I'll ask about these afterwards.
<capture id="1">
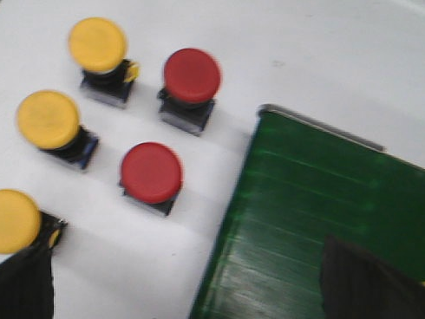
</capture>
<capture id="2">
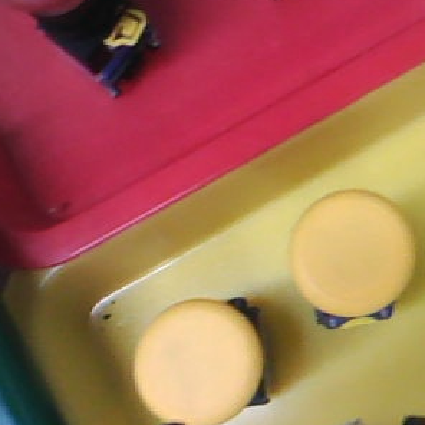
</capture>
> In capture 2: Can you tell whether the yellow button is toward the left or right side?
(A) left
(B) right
B
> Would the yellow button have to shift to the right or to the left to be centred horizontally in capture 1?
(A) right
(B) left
A
